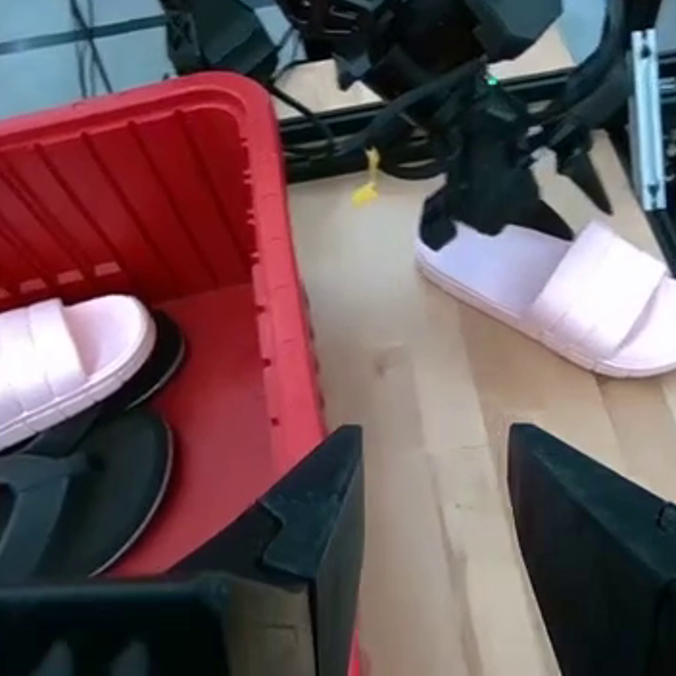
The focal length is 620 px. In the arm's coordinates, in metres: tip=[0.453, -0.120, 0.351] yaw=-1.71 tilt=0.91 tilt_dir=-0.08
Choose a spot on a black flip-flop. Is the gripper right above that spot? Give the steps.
Black flip-flop: pixel (164, 362)
Going straight down, the gripper lands at: (438, 651)
Gap right in the image: about -0.213 m
Gap up in the image: about 0.210 m
Image right, in the arm's axes = (cos(yaw), sin(yaw)) = (cos(-1.71), sin(-1.71)) = (-0.139, -0.990)
Image up, in the arm's axes = (-sin(yaw), cos(yaw)) = (0.990, -0.139)
Move = gap right * image right + gap up * image up = -0.213 * (-0.139, -0.990) + 0.210 * (0.990, -0.139) = (0.238, 0.182) m
Target = tip + move = (0.453, -0.120) + (0.238, 0.182) = (0.691, 0.062) m
Distance to move = sqrt(0.238^2 + 0.182^2) = 0.300 m
Lined up (within 0.02 m)? 0.300 >= 0.02, so no
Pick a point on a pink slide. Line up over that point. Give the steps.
Pink slide: pixel (52, 356)
Going straight down, the gripper lands at: (438, 651)
Gap right in the image: about -0.264 m
Gap up in the image: about 0.179 m
Image right, in the arm's axes = (cos(yaw), sin(yaw)) = (cos(-1.71), sin(-1.71)) = (-0.139, -0.990)
Image up, in the arm's axes = (-sin(yaw), cos(yaw)) = (0.990, -0.139)
Move = gap right * image right + gap up * image up = -0.264 * (-0.139, -0.990) + 0.179 * (0.990, -0.139) = (0.214, 0.236) m
Target = tip + move = (0.453, -0.120) + (0.214, 0.236) = (0.667, 0.116) m
Distance to move = sqrt(0.214^2 + 0.236^2) = 0.319 m
Lined up already (within 0.02 m)? 0.319 >= 0.02, so no
